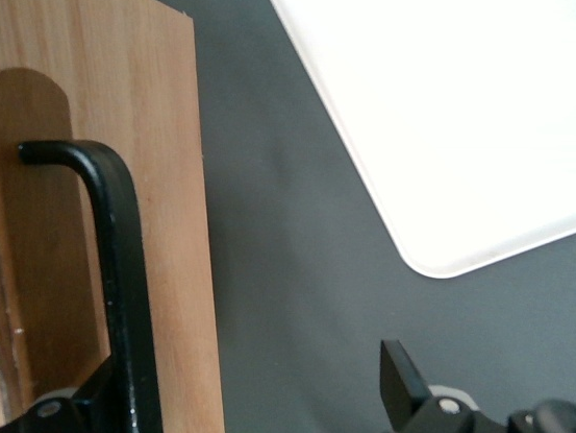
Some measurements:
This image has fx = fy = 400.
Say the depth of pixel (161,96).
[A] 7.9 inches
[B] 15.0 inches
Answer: [A]
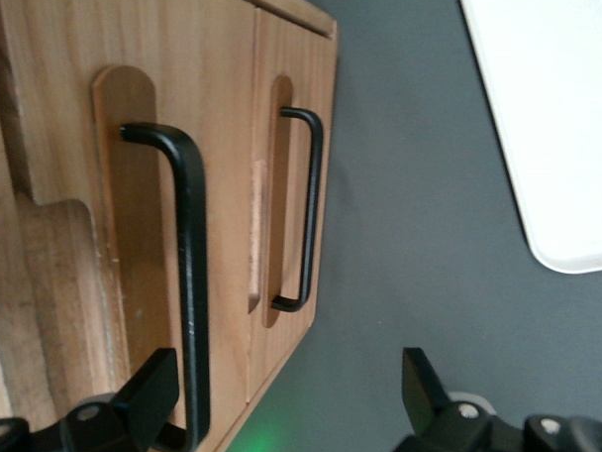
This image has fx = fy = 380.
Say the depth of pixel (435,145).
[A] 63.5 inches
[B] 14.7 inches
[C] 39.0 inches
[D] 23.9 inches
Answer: [B]
